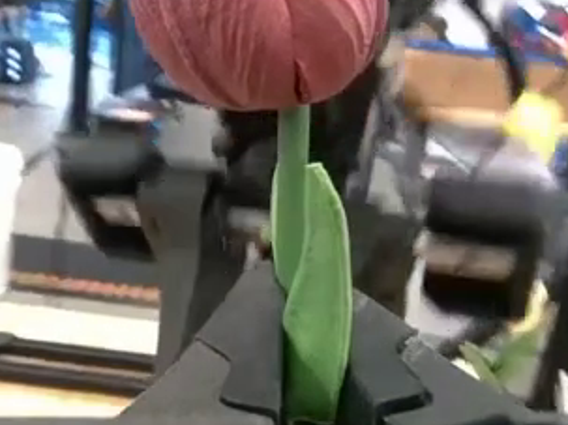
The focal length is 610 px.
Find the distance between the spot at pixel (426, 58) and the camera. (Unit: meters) 2.504m
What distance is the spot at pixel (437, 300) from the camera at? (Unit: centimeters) 23.9cm
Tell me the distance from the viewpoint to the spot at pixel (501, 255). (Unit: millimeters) 216mm
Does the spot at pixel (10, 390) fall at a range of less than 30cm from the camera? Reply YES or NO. NO
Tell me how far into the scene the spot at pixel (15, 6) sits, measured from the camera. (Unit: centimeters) 487.3cm
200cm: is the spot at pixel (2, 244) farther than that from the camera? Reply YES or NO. YES
